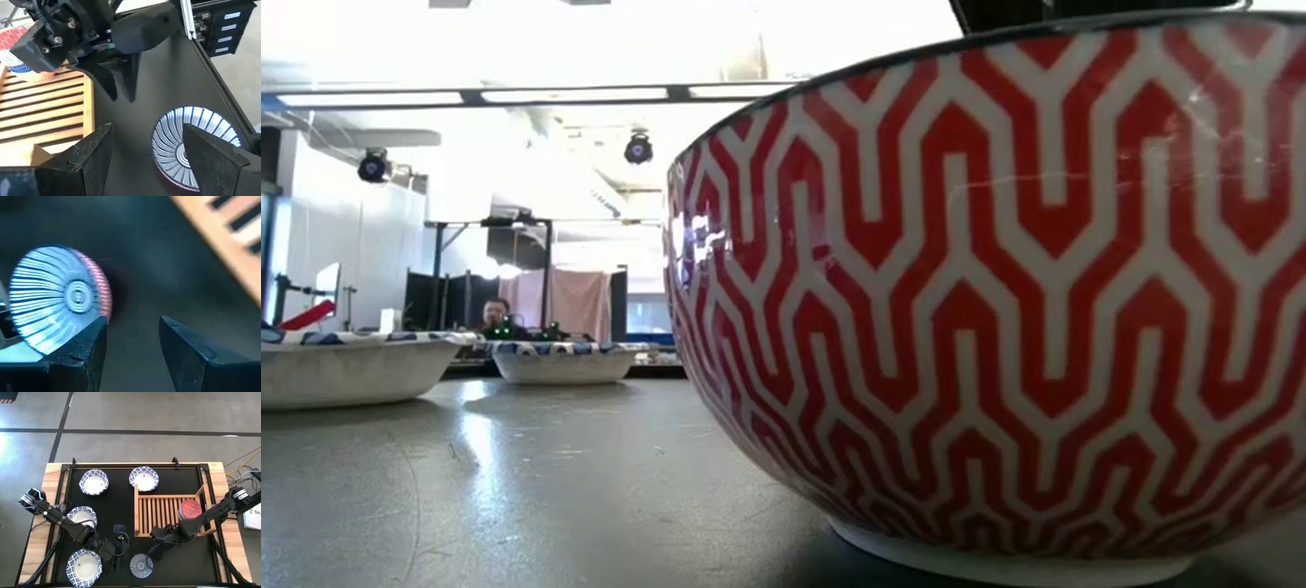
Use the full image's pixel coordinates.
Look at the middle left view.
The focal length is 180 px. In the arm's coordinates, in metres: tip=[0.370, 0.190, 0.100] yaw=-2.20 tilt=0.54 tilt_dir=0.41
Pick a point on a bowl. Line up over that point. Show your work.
Bowl: pixel (57, 298)
Where the gripper would land: (170, 304)
Error right in the picture ≈ -0.129 m
Error up in the picture ≈ 0.002 m
Picture right, in the arm's axes = (cos(yaw), sin(yaw)) = (cos(-2.20), sin(-2.20)) = (-0.589, -0.808)
Picture up, in the arm's axes = (-sin(yaw), cos(yaw)) = (0.808, -0.589)
Move = error right · picture right + error up · picture up = -0.129 · (-0.589, -0.808) + 0.002 · (0.808, -0.589) = (0.078, 0.103) m
New position = tip + move = (0.370, 0.190) + (0.078, 0.103) = (0.448, 0.293) m
Distance to move = √(0.078² + 0.103²) = 0.129 m
Already lined up (within 0.02 m)? 0.129 ≥ 0.02, so no
